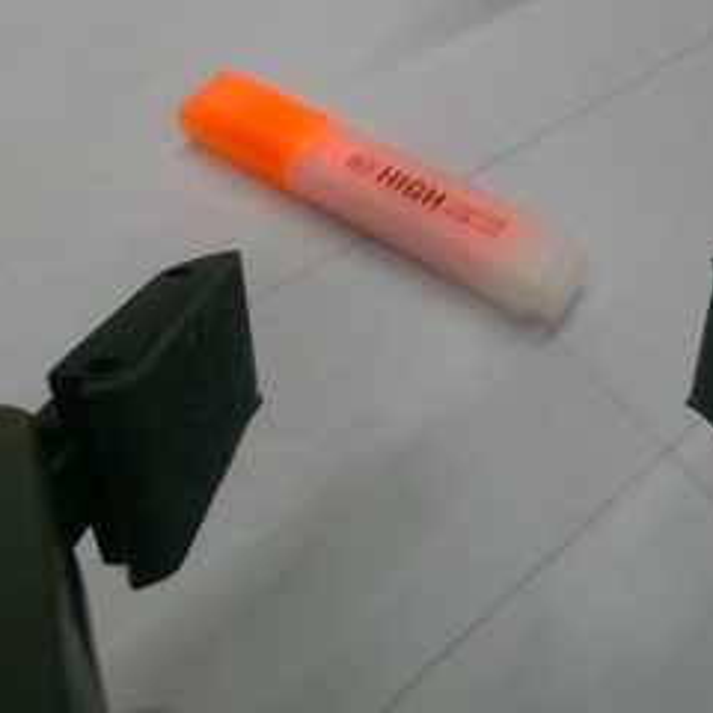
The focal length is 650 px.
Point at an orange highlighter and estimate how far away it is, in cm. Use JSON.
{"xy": [381, 191], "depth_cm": 16.7}
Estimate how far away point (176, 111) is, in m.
0.19
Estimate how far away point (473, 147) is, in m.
0.19
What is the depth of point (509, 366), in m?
0.16
